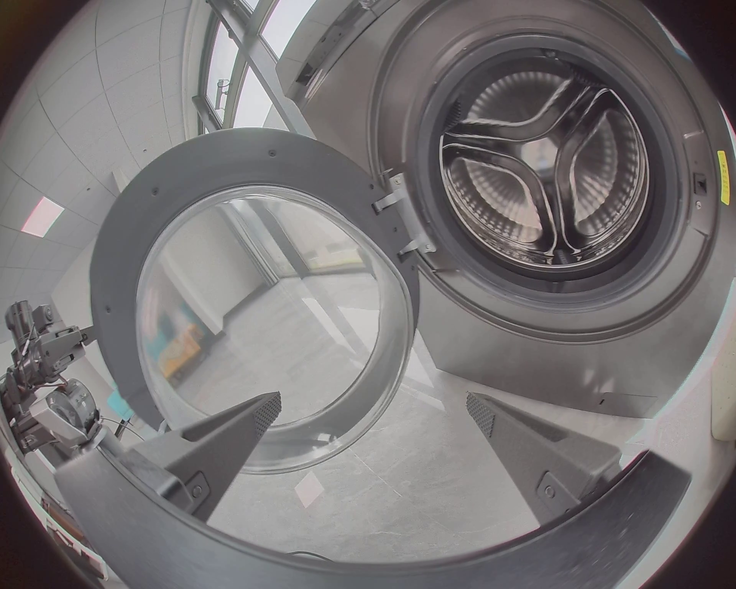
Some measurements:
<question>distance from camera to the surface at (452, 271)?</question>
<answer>The surface at (452, 271) lies at roughly 30.3 cm from the camera.</answer>
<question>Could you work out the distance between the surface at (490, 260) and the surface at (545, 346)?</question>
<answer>The actual distance between the surface at (490, 260) and the surface at (545, 346) is close to 16.9 cm.</answer>
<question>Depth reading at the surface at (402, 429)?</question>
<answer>The photo places the surface at (402, 429) at a depth of 46.9 cm.</answer>
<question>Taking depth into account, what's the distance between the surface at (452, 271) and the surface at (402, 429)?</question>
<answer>The segment joining the surface at (452, 271) and the surface at (402, 429) has a length of 43.3 cm.</answer>
